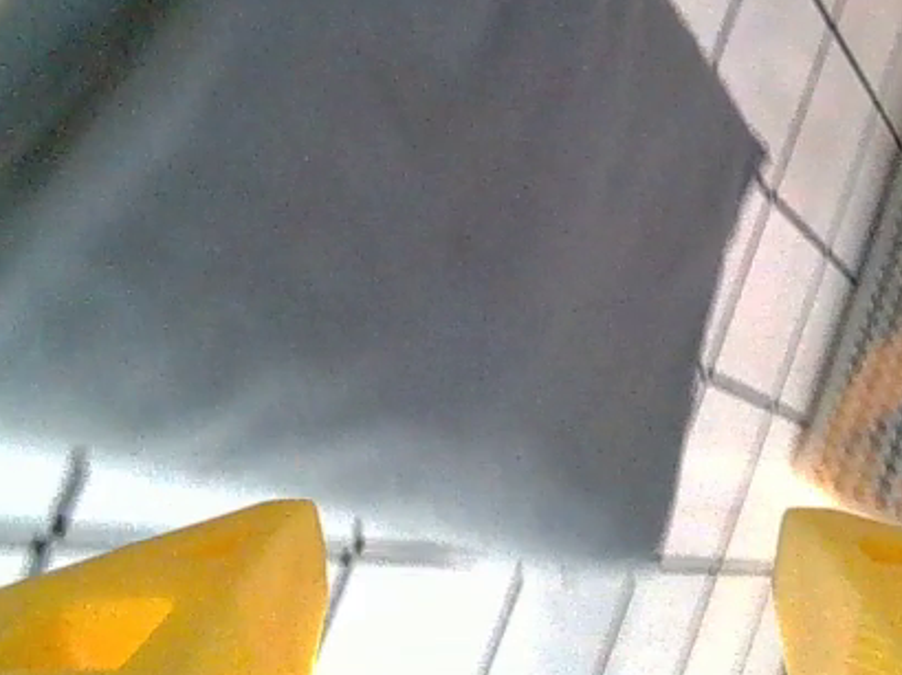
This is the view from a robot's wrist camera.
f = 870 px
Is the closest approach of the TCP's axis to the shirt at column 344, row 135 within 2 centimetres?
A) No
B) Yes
A
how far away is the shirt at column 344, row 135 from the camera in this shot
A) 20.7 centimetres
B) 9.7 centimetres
A
